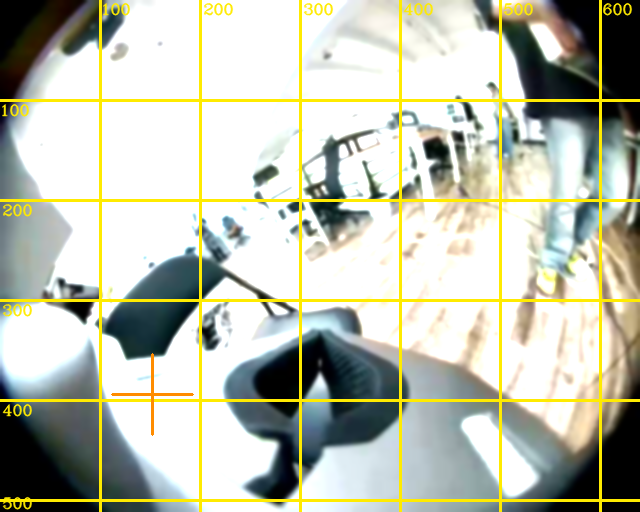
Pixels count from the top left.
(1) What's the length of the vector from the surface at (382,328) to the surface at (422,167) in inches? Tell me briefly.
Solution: I get 48.2 inches.
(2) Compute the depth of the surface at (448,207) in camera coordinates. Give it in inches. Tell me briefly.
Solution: It's 47.6 inches away.
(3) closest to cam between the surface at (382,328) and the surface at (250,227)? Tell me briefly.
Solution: The surface at (382,328), by the look of it.
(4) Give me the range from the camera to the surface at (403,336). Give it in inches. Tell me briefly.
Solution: It's about 23.9 inches away.
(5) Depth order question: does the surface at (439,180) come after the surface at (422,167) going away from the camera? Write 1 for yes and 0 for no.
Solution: 1
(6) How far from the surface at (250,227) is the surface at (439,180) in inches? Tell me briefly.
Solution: Looks like 223.1 inches.
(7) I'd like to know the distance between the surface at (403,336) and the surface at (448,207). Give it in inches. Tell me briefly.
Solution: I get 54.6 inches.
